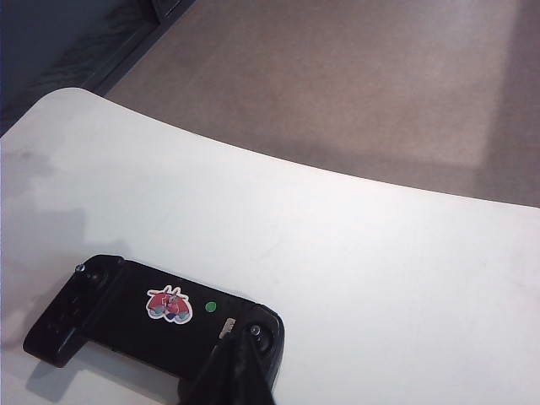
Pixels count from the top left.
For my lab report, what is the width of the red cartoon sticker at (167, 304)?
4.0 cm
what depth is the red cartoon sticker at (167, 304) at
35.3 cm
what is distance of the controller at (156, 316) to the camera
34.7 cm
